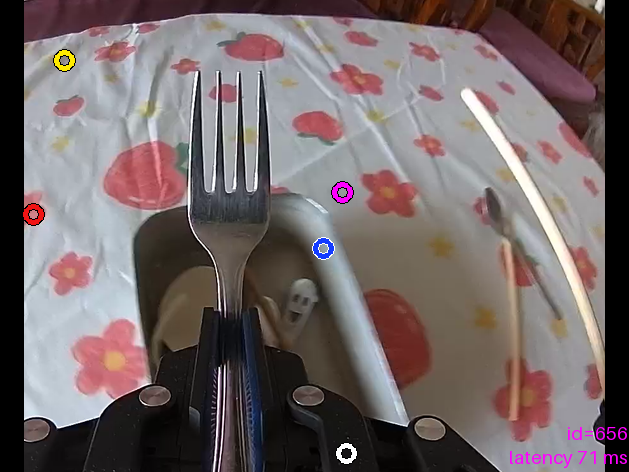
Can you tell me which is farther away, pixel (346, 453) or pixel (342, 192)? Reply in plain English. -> Of pixel (346, 453) and pixel (342, 192), the one sitting further away is pixel (342, 192).
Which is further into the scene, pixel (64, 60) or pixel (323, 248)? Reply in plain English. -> Depth comparison of pixel (64, 60) and pixel (323, 248): the farther is pixel (64, 60).
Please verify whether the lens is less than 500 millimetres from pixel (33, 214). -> yes
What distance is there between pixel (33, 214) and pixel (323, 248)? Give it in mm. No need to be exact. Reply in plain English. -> The segment joining pixel (33, 214) and pixel (323, 248) has a length of 233 millimetres.
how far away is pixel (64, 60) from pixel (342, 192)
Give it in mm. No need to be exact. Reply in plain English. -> Pixel (342, 192) and pixel (64, 60) are 380 millimetres apart.
